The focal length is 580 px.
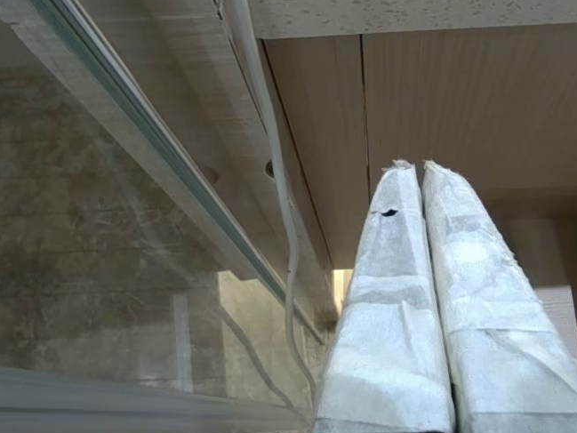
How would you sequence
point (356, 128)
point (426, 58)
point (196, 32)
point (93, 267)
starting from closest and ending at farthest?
point (196, 32) < point (426, 58) < point (356, 128) < point (93, 267)

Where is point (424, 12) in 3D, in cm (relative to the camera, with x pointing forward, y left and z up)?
(27.8, -6.6, 9.9)

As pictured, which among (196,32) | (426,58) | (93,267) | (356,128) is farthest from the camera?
(93,267)

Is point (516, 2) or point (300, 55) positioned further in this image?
point (300, 55)

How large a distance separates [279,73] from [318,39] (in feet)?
0.145

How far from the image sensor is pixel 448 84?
378mm

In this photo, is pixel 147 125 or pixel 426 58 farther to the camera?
pixel 426 58

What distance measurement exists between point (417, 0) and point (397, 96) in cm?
12.6

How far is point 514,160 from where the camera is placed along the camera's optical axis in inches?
19.58

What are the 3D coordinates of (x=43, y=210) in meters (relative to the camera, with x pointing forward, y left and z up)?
(1.131, 0.449, 0.010)

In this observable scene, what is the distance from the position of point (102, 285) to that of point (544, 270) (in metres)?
0.746

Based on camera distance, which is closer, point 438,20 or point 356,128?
point 438,20

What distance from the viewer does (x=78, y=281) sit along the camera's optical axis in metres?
1.073

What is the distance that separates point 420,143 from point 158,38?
257 mm

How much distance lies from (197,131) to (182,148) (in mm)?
21

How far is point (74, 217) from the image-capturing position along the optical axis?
3.644ft

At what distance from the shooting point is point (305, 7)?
0.914ft

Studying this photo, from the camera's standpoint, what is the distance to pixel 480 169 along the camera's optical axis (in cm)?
52.0

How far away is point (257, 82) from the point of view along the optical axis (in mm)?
297

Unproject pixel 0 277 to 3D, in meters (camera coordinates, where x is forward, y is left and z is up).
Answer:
(1.098, 0.507, -0.110)

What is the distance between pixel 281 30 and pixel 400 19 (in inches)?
2.35

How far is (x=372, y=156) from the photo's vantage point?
1.614 ft

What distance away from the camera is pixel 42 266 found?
3.564 feet
